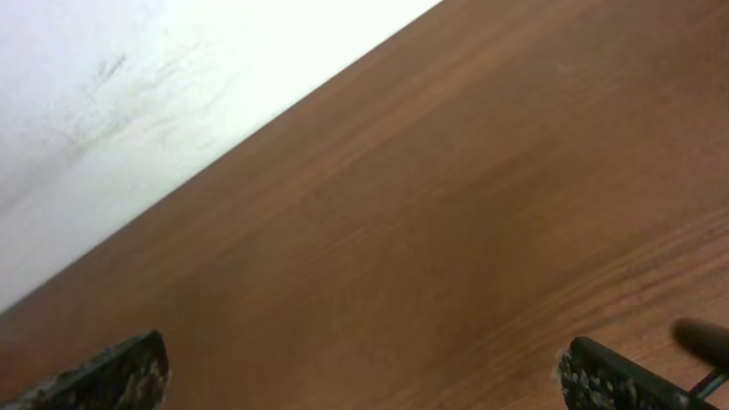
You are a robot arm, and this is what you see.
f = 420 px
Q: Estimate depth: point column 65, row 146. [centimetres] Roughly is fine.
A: 50 centimetres
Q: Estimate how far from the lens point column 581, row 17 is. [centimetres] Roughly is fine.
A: 42 centimetres
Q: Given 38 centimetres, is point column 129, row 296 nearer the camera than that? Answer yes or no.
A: no
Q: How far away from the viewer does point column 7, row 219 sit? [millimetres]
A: 549 millimetres
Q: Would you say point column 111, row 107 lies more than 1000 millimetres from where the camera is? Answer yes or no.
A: no
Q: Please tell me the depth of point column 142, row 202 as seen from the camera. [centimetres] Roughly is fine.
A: 60 centimetres
